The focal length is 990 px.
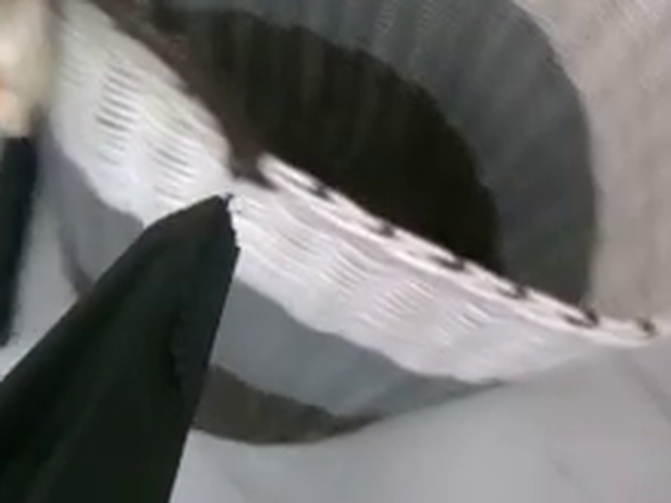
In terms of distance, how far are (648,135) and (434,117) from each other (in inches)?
10.59

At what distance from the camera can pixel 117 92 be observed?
1.689 ft

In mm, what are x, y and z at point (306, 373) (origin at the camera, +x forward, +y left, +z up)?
(664, 16, -80)

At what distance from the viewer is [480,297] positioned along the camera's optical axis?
48.0cm

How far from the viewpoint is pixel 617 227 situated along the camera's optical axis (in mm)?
636

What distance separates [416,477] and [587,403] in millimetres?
193

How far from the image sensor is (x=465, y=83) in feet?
2.652

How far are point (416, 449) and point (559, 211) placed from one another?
283 millimetres

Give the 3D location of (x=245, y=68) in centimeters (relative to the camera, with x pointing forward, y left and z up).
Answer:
(88.5, 7.3, 15.9)

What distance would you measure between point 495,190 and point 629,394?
29.4 centimetres

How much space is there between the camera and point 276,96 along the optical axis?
893 millimetres

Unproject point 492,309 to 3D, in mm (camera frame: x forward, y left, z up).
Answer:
(487, -79, -29)

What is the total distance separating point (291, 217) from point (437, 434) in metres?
0.470

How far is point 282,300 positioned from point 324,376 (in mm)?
98

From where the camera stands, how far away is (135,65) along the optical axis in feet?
1.618

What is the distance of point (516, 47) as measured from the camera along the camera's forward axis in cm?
74.0

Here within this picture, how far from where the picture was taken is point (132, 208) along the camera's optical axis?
22.73 inches

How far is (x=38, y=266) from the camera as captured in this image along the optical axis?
891 mm
